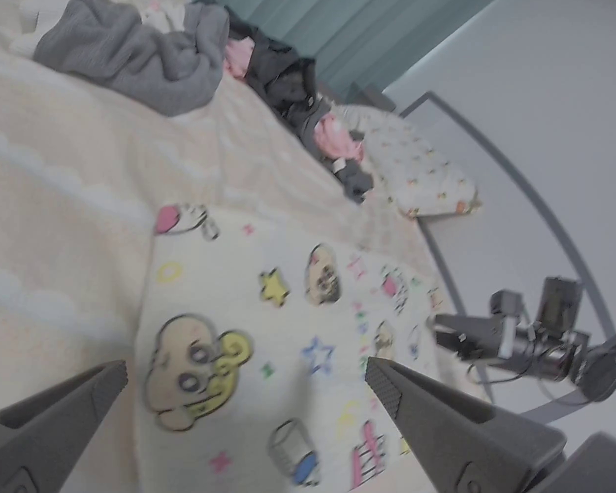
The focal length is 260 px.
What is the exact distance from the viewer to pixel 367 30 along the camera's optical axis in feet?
3.918

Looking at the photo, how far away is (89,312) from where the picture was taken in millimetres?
92

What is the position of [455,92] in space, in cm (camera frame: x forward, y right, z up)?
(114.1, 79.4, 75.9)

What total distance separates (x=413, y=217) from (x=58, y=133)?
102.9 centimetres

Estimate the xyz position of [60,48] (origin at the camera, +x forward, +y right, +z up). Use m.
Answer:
(0.109, -0.191, 0.168)

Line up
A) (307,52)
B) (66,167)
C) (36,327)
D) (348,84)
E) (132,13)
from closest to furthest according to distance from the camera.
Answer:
(36,327) → (66,167) → (132,13) → (307,52) → (348,84)

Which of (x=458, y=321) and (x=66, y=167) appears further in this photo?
(x=458, y=321)

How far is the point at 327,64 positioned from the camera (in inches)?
52.78

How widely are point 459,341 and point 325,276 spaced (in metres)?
0.222

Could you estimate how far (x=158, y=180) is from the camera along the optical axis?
6.34 inches

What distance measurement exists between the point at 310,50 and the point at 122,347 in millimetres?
1583

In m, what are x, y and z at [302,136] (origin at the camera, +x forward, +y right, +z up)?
(0.444, -0.004, 0.198)

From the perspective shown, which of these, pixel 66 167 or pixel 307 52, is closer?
pixel 66 167

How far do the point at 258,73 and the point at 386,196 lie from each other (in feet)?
1.812

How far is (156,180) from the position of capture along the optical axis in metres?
0.160

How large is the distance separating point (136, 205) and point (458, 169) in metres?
1.110

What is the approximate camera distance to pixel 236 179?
0.239m

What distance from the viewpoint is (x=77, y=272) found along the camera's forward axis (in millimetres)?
94

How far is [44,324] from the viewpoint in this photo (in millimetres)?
72

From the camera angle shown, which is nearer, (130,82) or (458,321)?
(130,82)

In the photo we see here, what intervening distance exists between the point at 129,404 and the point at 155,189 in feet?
0.449

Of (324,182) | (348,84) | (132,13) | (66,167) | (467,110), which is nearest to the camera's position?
(66,167)

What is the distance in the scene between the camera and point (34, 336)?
66 mm
